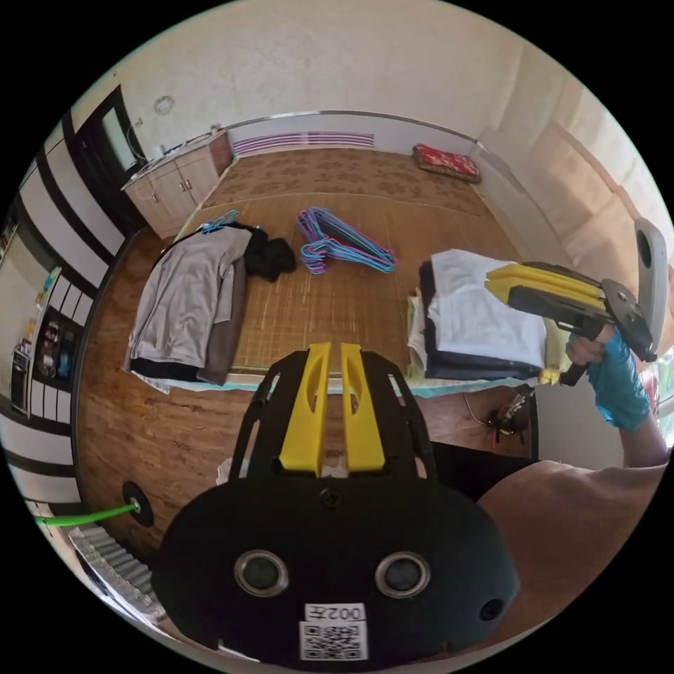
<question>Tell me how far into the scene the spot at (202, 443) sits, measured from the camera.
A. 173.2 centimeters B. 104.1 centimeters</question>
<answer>B. 104.1 centimeters</answer>
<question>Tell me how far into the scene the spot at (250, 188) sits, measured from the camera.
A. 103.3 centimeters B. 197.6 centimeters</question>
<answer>A. 103.3 centimeters</answer>
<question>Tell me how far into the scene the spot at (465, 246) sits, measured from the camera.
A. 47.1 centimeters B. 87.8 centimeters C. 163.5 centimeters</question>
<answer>B. 87.8 centimeters</answer>
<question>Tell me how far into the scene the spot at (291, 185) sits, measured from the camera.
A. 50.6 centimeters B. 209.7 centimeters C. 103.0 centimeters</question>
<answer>C. 103.0 centimeters</answer>
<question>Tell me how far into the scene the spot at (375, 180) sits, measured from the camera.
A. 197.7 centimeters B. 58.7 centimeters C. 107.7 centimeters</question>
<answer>C. 107.7 centimeters</answer>
